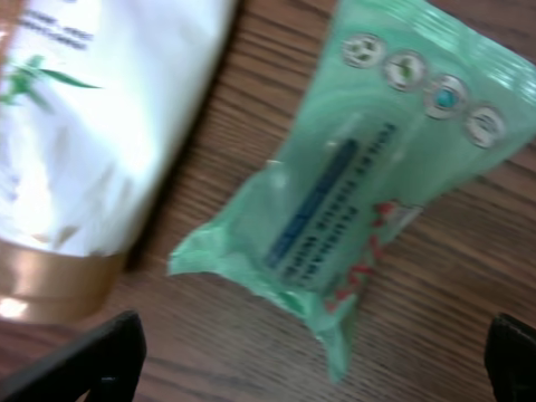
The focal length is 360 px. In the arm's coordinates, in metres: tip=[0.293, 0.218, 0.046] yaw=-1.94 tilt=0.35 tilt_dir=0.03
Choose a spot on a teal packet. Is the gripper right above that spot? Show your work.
Teal packet: at (426, 104)
Spot straight below the gripper: (322, 299)
Offset right in the picture ≈ 0.031 m
Offset up in the picture ≈ 0.062 m
Picture right, in the arm's axes = (cos(yaw), sin(yaw)) = (cos(-1.94), sin(-1.94)) = (-0.361, -0.933)
Picture up, in the arm's axes = (-sin(yaw), cos(yaw)) = (0.933, -0.361)
Move = offset right × picture right + offset up × picture up = 0.031 × (-0.361, -0.933) + 0.062 × (0.933, -0.361) = (0.047, -0.051) m
Target = tip + move = (0.293, 0.218) + (0.047, -0.051) = (0.340, 0.167) m
Distance to move = √(0.047² + (-0.051)²) = 0.069 m
Lined up (within 0.02 m)? 0.069 ≥ 0.02, so no
